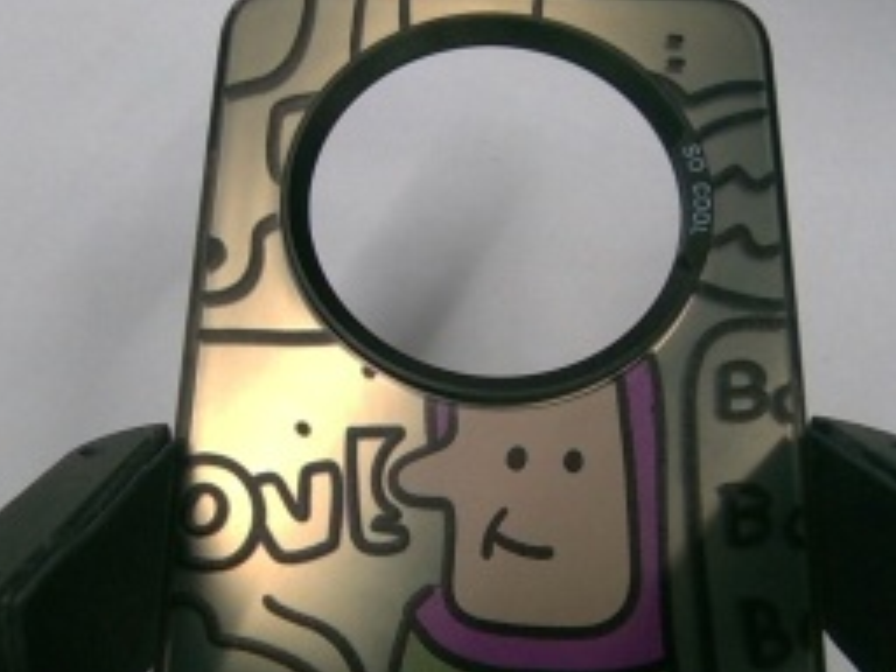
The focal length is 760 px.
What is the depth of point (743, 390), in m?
0.087
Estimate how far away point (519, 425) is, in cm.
8.5
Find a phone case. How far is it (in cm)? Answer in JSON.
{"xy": [491, 635], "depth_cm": 8.1}
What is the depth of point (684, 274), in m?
0.090
